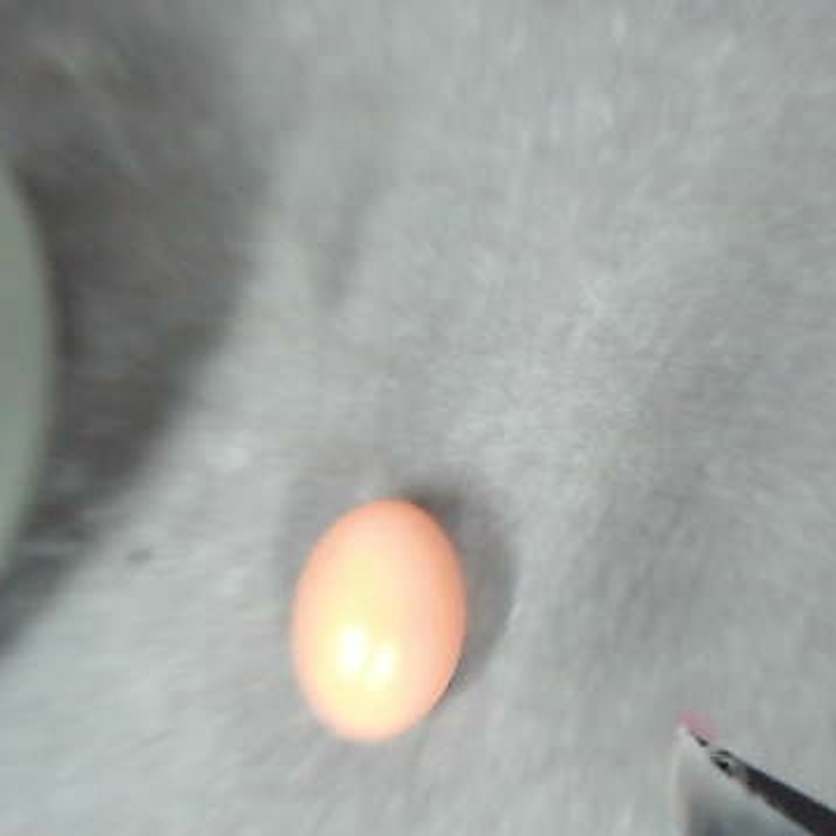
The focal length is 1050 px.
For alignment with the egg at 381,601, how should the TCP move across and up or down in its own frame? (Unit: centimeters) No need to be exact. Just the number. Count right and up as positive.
(1, -3)
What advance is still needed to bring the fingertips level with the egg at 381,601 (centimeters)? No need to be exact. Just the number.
11
